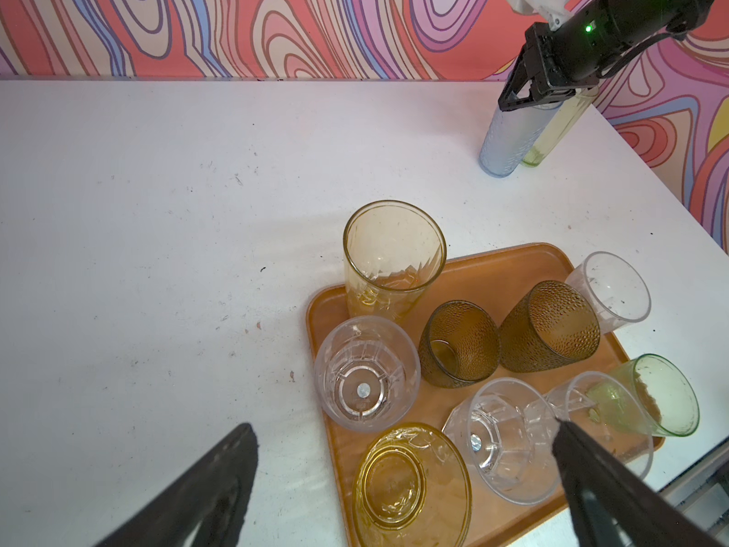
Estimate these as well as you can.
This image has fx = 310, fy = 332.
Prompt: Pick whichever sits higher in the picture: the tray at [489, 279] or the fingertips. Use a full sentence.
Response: In the picture, the tray at [489, 279] appears higher than the fingertips.

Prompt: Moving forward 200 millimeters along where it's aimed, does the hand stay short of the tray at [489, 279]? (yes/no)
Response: yes

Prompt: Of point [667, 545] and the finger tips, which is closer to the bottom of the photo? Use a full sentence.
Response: Point [667, 545] is closer to the bottom edge than the finger tips.

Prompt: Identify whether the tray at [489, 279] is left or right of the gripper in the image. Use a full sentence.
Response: Relative to the end effector, the tray at [489, 279] falls on the right.

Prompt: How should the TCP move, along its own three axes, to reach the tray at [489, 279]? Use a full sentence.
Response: The TCP reaches the tray at [489, 279] after a tool-frame translation of 121 millimeters right, 117 millimeters down and 310 millimeters forward.

